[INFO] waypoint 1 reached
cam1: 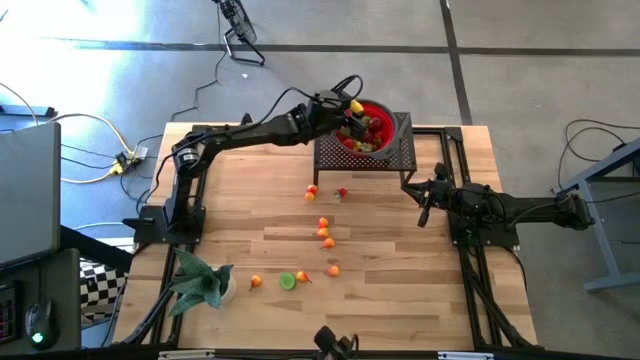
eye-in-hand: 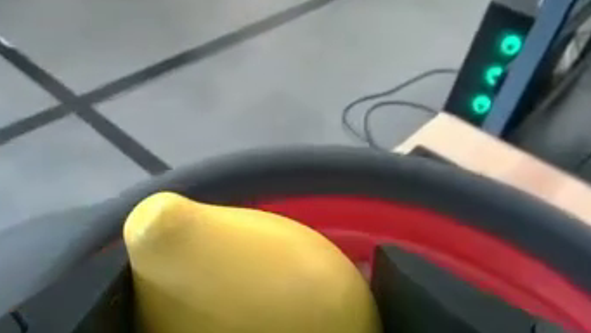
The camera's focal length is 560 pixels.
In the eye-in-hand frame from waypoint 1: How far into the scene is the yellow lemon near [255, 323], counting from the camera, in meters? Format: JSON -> {"answer_m": 0.08}
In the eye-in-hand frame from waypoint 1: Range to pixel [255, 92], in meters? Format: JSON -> {"answer_m": 2.11}
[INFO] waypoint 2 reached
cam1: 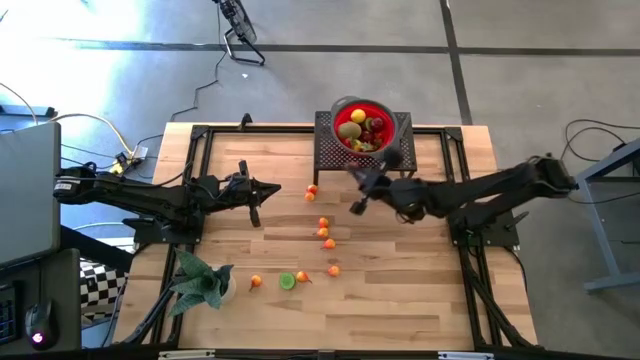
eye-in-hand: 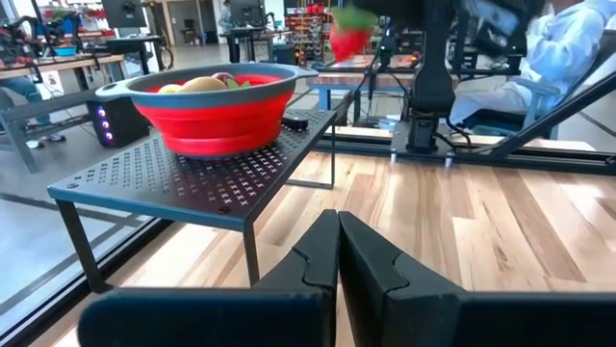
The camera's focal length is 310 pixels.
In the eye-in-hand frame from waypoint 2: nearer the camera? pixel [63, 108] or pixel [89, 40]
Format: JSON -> {"answer": "pixel [63, 108]"}
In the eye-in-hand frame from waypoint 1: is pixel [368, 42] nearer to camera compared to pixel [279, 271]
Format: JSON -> {"answer": false}
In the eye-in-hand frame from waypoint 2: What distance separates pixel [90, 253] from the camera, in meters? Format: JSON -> {"answer_m": 0.34}
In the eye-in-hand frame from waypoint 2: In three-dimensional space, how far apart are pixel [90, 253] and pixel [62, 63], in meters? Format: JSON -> {"answer_m": 3.27}
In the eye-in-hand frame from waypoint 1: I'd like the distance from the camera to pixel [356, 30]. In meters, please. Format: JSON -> {"answer_m": 2.65}
